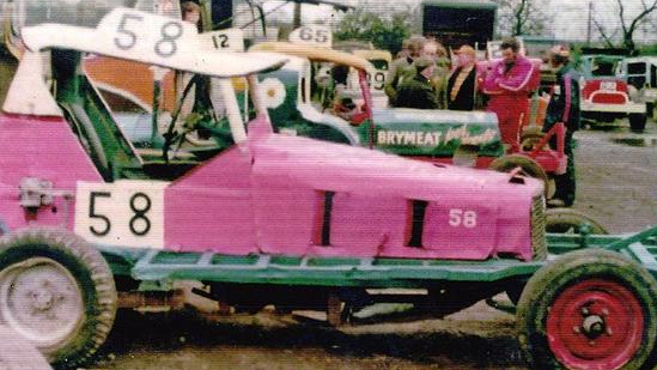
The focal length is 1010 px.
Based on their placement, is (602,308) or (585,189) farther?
(585,189)

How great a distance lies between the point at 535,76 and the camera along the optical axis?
38.6ft

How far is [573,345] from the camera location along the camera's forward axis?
17.3 ft

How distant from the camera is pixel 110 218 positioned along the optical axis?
5766 millimetres

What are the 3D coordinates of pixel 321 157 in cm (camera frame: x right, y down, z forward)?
(-4, -16, 584)

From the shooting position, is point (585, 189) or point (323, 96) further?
point (585, 189)

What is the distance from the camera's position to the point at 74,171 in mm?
5794

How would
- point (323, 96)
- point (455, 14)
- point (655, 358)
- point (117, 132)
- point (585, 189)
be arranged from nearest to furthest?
1. point (655, 358)
2. point (117, 132)
3. point (323, 96)
4. point (585, 189)
5. point (455, 14)

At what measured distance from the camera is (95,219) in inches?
227

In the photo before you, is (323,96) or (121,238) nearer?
(121,238)

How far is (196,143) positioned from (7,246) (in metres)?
1.54

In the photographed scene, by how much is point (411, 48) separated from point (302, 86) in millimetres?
2592

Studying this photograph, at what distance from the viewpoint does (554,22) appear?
15.0 metres

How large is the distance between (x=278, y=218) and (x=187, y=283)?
0.79 meters

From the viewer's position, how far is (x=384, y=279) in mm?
5490

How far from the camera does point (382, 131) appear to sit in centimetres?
1014

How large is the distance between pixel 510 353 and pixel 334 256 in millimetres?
1300

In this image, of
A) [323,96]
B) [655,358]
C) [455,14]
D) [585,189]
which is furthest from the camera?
[455,14]

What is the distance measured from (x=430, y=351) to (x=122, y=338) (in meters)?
1.87

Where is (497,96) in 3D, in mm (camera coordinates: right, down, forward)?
(1956, -1027, 11747)

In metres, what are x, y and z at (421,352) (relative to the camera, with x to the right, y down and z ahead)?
(0.56, 1.00, 6.03)

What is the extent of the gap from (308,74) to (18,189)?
4.54 metres

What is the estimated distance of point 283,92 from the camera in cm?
969
